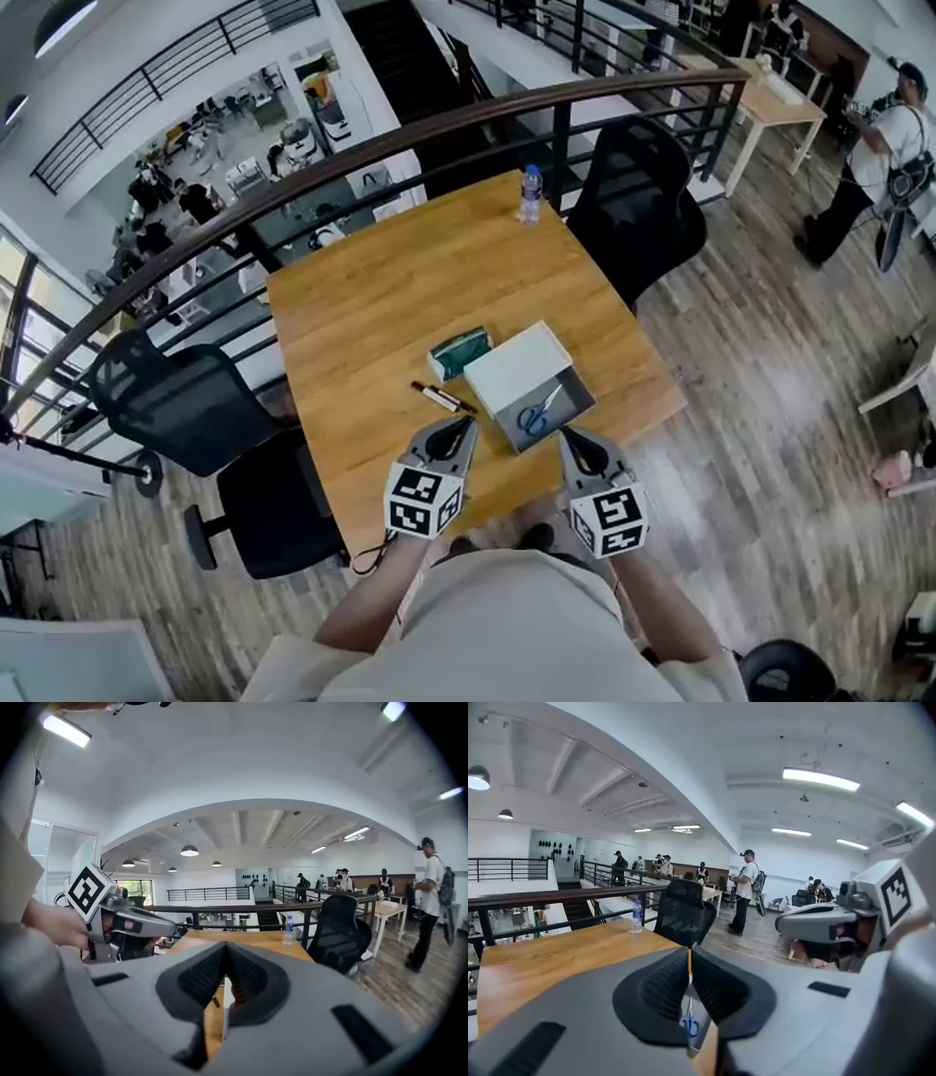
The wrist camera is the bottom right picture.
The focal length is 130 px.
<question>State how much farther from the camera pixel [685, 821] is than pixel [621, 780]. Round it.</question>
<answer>2.5 meters</answer>
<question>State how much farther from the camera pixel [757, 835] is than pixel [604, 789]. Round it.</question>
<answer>2.3 meters</answer>
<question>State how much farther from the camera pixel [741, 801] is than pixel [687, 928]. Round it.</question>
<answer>2.5 meters</answer>
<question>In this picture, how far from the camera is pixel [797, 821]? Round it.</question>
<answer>3.9 meters</answer>
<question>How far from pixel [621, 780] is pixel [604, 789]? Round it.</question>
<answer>0.9 meters</answer>
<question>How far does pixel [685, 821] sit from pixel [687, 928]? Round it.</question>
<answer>5.1 meters</answer>
